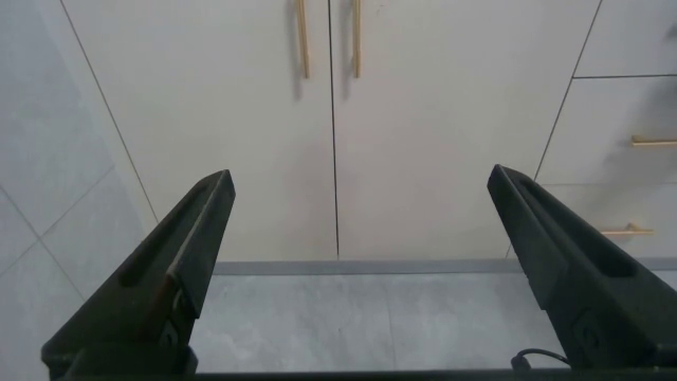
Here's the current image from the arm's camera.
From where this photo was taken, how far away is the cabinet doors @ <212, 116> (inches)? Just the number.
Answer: 24.2
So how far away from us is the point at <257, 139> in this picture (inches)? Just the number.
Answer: 25.3
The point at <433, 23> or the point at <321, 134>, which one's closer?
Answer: point at <433, 23>
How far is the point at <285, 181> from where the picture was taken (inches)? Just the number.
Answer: 27.8
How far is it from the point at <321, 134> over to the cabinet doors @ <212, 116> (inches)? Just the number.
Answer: 7.8
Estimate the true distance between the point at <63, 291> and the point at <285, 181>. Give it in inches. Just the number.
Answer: 16.2
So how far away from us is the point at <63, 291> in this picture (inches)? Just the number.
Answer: 21.6
